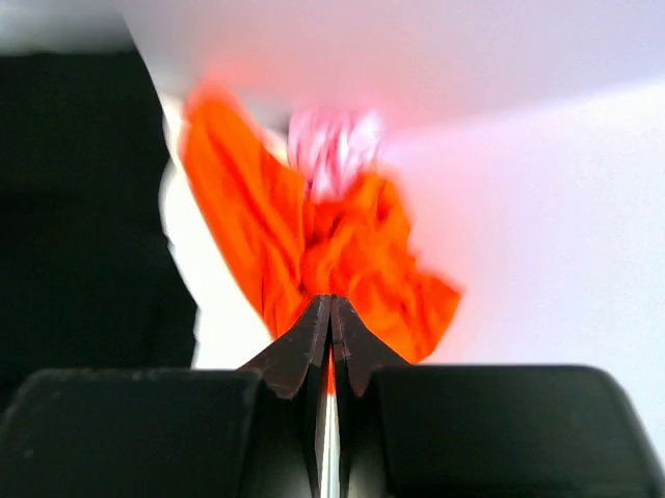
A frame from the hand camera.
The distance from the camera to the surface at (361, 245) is 15.6 in.
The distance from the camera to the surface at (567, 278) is 14.7 in.
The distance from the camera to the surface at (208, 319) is 13.7 in.
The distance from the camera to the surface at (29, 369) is 9.8 in.
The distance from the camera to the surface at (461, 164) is 17.5 in.
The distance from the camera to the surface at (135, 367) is 11.6 in.
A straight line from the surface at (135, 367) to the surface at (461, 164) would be 14.5 in long.
